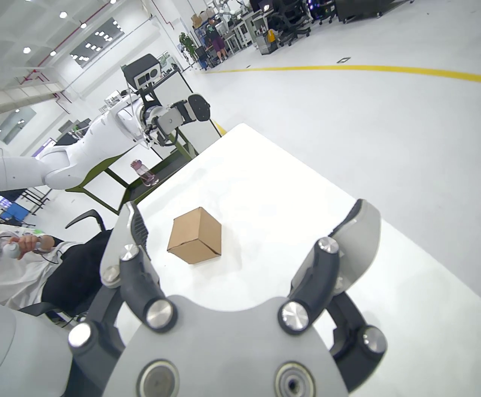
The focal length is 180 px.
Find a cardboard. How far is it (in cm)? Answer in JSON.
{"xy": [196, 236], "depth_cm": 34.5}
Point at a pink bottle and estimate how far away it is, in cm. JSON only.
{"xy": [149, 179], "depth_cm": 118.9}
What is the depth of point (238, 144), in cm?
64.9
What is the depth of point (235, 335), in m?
0.05
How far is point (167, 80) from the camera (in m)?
1.38
